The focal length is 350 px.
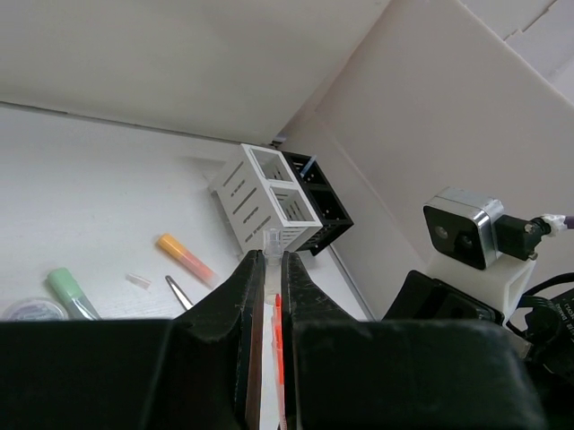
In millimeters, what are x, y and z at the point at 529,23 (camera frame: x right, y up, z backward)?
(747, 612, -1082)

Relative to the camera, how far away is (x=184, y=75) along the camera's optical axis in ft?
2.191

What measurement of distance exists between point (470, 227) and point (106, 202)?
0.523 m

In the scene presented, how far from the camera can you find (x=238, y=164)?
0.656m

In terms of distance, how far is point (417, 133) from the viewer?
784 millimetres

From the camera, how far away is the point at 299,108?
920 mm

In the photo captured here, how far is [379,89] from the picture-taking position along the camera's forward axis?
32.99 inches

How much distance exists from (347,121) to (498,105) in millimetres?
354

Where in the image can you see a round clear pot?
[31,311]

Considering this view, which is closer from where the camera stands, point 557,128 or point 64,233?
point 64,233

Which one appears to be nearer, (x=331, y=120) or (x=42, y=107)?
(x=42, y=107)

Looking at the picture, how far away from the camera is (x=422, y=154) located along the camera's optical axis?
77.8cm

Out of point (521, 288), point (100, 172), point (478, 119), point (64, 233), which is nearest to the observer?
point (521, 288)

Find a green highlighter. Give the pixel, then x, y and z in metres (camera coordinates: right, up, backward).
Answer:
(72, 294), at (-0.263, -0.090, -0.421)

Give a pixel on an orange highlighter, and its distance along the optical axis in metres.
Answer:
(184, 254), 0.562 metres

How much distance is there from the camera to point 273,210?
1.945ft

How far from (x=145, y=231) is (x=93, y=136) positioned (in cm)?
20.7

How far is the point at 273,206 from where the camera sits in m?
0.595

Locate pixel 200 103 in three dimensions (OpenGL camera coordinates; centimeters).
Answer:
(-19.0, 24.9, -74.7)

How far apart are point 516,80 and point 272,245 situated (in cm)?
70.5
